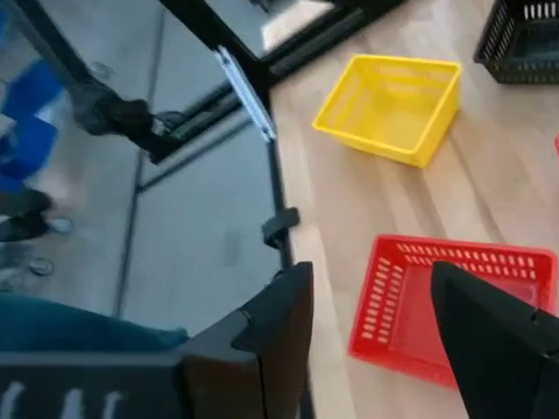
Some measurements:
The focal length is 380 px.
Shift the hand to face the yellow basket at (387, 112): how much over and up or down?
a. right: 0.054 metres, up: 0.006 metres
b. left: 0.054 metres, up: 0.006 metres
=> a
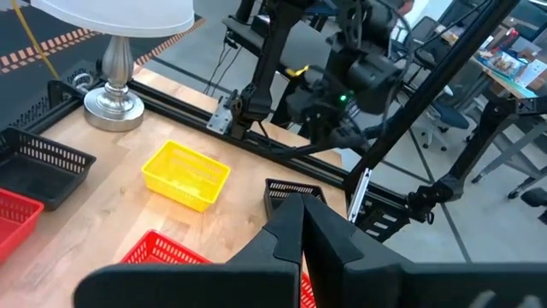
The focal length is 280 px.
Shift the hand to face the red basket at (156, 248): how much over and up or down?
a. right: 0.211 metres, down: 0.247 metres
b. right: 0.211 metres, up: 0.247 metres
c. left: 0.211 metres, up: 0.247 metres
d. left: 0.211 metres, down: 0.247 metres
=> d
